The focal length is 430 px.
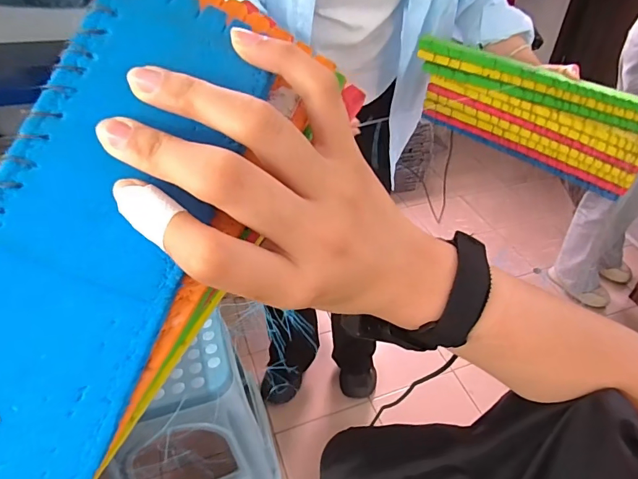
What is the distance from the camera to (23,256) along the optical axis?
166mm

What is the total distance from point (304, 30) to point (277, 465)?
3.440 ft

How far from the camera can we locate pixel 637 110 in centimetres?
60.2

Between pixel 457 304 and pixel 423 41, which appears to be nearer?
pixel 457 304

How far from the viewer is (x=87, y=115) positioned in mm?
177

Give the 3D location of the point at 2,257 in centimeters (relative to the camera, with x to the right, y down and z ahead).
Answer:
(-11.0, 0.8, 16.5)

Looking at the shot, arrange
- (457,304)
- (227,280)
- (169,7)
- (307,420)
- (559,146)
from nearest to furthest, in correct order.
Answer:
(227,280) → (169,7) → (457,304) → (559,146) → (307,420)

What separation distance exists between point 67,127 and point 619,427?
0.29 m

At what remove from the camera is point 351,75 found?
804mm

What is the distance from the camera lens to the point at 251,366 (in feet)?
4.74

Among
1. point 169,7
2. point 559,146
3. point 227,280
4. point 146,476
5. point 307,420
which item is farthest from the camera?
point 307,420

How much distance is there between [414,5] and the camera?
2.346ft

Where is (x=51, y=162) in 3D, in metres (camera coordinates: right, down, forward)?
(-0.097, -0.027, 0.173)

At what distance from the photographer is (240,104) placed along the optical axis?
163 mm

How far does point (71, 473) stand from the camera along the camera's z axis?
152 millimetres

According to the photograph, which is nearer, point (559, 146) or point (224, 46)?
point (224, 46)

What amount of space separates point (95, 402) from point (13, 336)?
36 mm

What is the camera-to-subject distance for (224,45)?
19.0 cm

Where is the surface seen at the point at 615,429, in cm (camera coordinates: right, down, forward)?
(16.2, 10.3, 21.3)

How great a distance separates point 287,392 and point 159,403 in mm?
570

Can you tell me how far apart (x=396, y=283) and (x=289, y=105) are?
10.0 cm

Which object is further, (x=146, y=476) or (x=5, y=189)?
(x=146, y=476)

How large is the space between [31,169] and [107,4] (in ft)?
0.23
